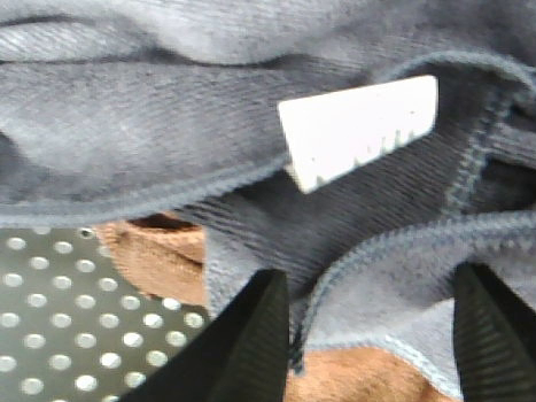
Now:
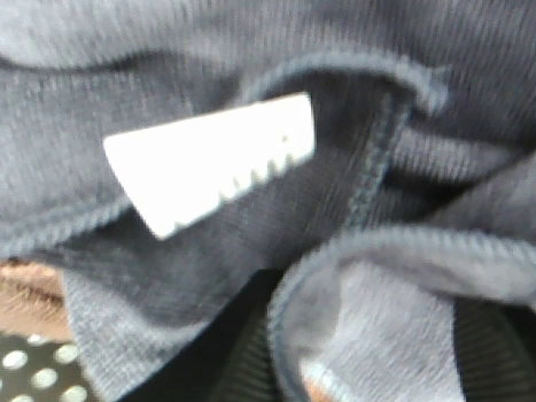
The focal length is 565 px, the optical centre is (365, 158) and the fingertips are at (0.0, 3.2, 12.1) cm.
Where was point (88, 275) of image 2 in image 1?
[225, 237]
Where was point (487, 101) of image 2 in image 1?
out of view
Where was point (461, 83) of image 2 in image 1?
out of view
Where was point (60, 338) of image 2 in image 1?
[194, 300]
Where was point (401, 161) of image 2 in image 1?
[500, 154]
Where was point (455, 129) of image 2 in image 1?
out of view
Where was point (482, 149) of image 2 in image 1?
out of view
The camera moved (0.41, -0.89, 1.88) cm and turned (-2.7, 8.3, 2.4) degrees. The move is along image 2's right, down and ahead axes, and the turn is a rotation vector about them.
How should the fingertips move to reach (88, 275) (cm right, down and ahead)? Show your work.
In image 1: (225, 237)
Lens distortion: small
Without the rotation = (225, 237) rotated by (2.7, -8.3, -2.4) degrees = (138, 221)
Parallax in y = 221 - 275 = -54 px
Pixels from centre = 221 - 158 = 63 px
Depth = (focal length · move down - pixels from centre · move ahead) / parallax = (565 · (-0.89) - 63 · 1.88) / (-54) = (-502.85 - 118.44) / (-54) = -621.29 / (-54) = 11.5 cm
Right of the camera = (x - centre x) · depth / focal length = (88 - 365) · 11.5 / 565 = -5.6 cm
Down from the camera = (y - centre y) · depth / focal length = (275 - 158) · 11.5 / 565 = 2.4 cm
Offset = (right, down, depth) - fingertips = (-5.6, 2.4, 11.5) - (0.0, 3.2, 12.1) = (-5.6, -0.8, -0.6) cm
Between the fingers? no
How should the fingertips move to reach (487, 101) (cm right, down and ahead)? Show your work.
In image 1: out of view, so can't triangulate
Depth by eye ≈ 10.7 cm
Right of the camera = (x - centre x) · depth / focal length = (487 - 365) · 10.7 / 565 = 2.3 cm
Down from the camera = (y - centre y) · depth / focal length = (101 - 158) · 10.7 / 565 = -1.1 cm
Offset = (right, down, depth) - fingertips = (2.3, -1.1, 10.7) - (0.0, 3.2, 12.1) = (2.3, -4.3, -1.4) cm
Between the fingers? no
